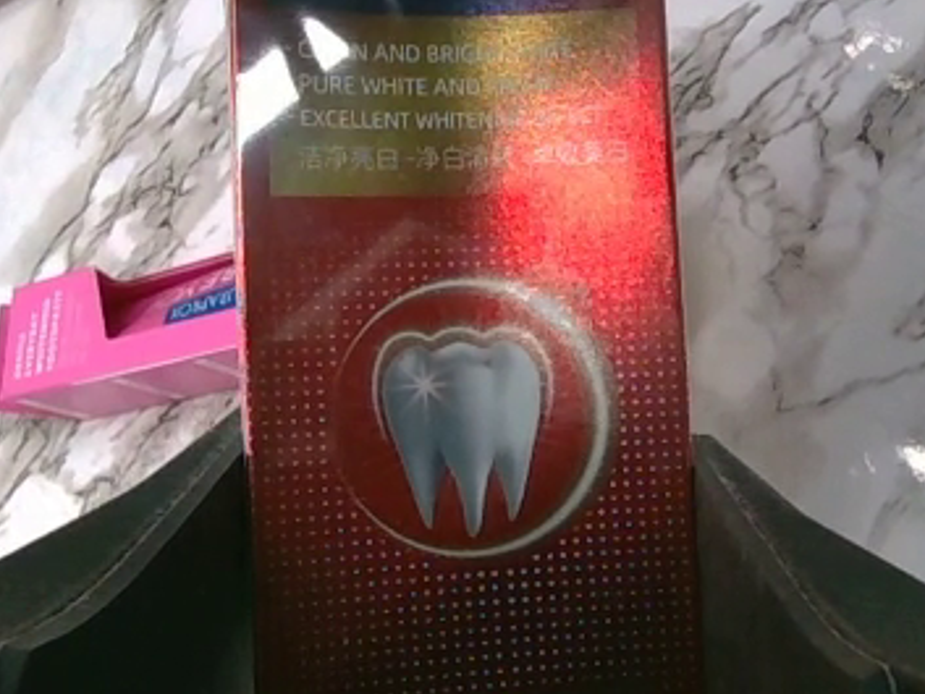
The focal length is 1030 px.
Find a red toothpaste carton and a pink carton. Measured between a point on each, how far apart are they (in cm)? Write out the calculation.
Red toothpaste carton: pixel (462, 273), depth ≈ 12.1 cm
Pink carton: pixel (90, 344), depth ≈ 29.4 cm
Offset across the image ≈ 12.0 cm
Depth offset = 29.4 − 12.1 = 17.3 cm
Straight-line distance = √(offset across the image² + depth offset²) = √(12.0² + 17.3²) = 21.1 cm
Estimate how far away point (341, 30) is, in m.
0.122
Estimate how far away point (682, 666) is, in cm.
7.1
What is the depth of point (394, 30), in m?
0.123
